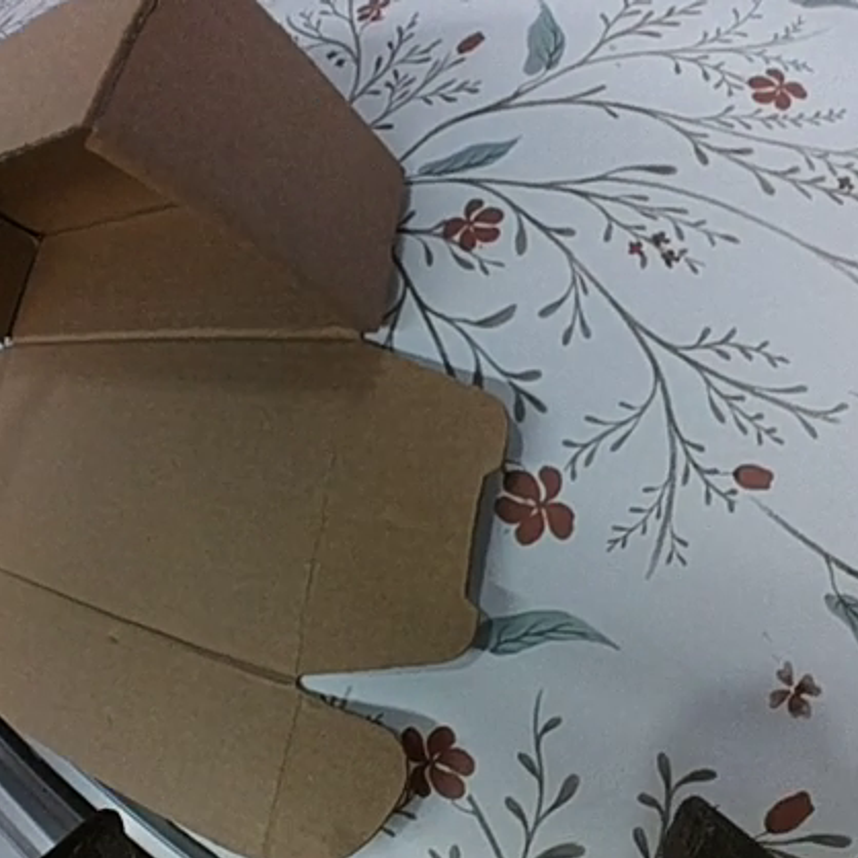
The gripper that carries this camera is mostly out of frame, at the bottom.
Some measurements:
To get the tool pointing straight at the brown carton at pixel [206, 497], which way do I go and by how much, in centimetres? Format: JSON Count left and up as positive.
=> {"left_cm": 5.2, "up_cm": 0.4}
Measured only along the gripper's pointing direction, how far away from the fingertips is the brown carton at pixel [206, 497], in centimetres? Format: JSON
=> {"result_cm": 11.2}
